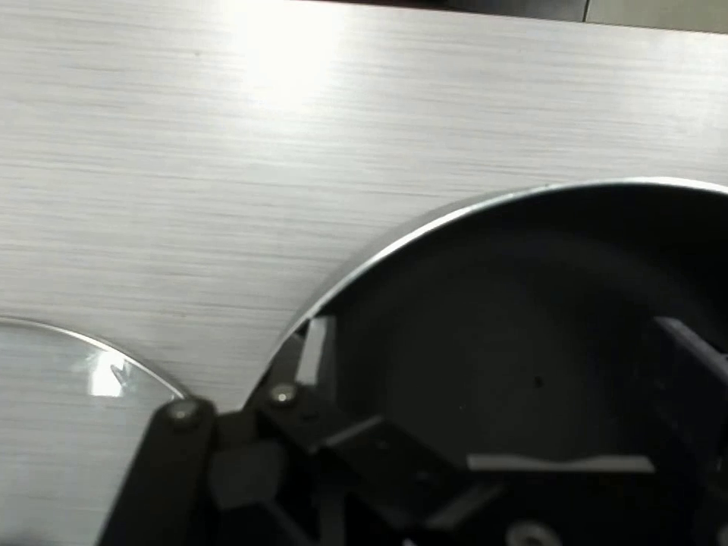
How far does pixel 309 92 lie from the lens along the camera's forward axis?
254 millimetres

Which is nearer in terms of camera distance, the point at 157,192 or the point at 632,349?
the point at 632,349

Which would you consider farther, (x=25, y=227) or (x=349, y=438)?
(x=25, y=227)

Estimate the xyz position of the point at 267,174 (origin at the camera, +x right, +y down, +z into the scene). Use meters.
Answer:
(-0.044, -0.046, 0.259)

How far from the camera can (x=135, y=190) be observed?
0.856 feet

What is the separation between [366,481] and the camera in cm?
8.7

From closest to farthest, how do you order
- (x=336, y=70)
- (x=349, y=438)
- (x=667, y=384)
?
(x=349, y=438), (x=667, y=384), (x=336, y=70)

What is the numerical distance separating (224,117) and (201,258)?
0.066 metres

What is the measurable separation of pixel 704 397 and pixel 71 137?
0.873 ft

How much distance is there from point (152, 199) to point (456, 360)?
15.7 centimetres

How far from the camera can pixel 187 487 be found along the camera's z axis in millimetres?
90

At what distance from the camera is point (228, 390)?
26.8 cm

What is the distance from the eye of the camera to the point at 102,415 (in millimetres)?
266

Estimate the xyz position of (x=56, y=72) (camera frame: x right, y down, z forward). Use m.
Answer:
(-0.138, -0.090, 0.256)

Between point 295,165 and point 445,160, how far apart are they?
0.069m

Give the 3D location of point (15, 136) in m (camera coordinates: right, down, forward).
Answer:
(-0.159, -0.062, 0.260)

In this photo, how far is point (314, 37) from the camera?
0.252m

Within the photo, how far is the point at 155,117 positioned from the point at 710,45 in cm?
25.5

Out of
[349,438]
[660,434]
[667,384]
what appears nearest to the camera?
[349,438]

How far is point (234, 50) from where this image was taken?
25.3 cm

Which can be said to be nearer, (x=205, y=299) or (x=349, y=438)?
(x=349, y=438)

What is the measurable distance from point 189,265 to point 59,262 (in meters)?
0.060

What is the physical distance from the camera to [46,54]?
0.838ft
